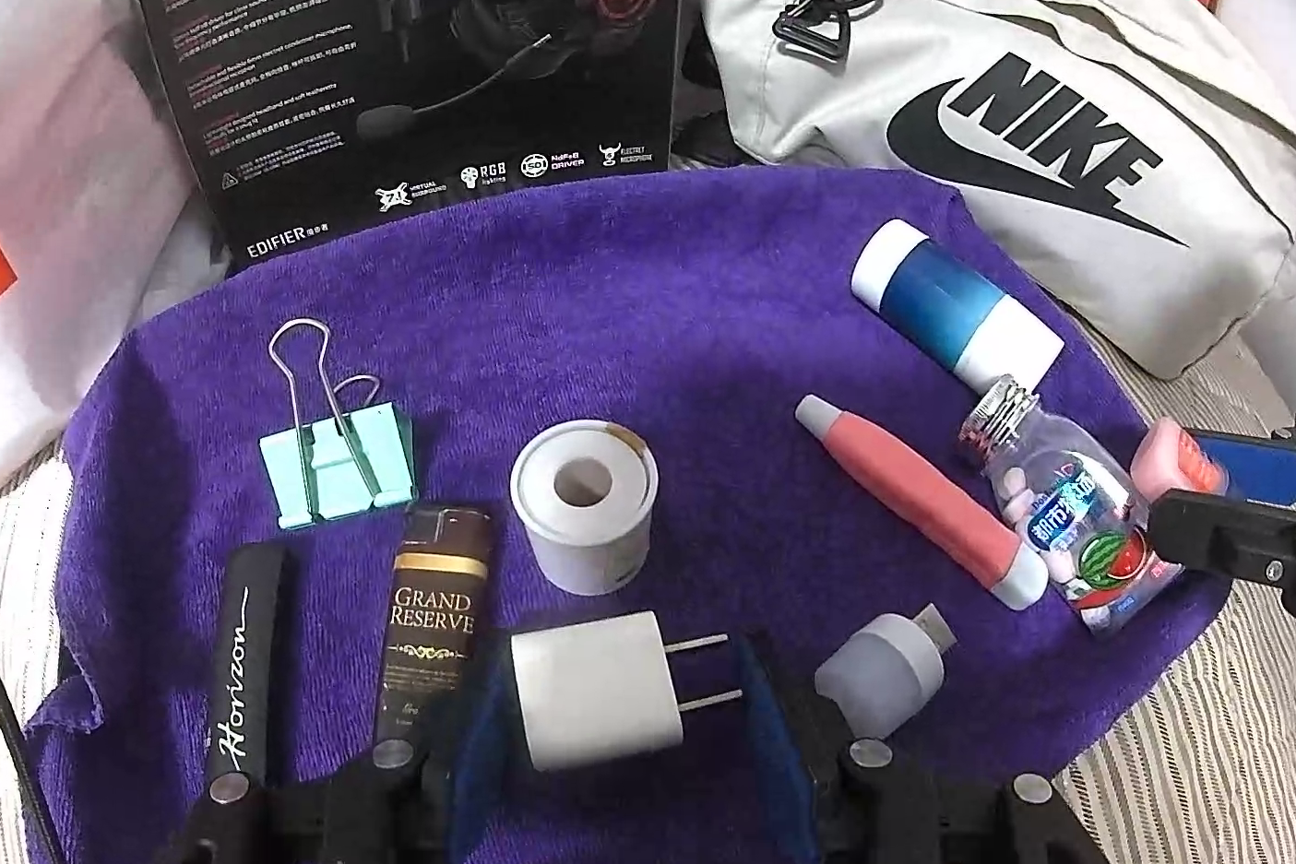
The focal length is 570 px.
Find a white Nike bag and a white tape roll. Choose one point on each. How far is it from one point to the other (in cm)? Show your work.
White Nike bag: pixel (1009, 100), depth ≈ 14.5 cm
White tape roll: pixel (583, 508), depth ≈ 11.2 cm
Difference across the image ≈ 22.8 cm
Depth difference = 14.5 - 11.2 = 3.3 cm
Distance = √(difference across the image² + depth difference²) = √(22.8² + 3.3²) = 23.0 cm
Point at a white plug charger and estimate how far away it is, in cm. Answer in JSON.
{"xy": [598, 691], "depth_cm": 9.8}
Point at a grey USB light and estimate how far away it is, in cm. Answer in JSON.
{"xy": [885, 672], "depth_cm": 10.4}
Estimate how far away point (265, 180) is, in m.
0.168
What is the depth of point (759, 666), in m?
0.102
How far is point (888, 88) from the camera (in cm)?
17.0
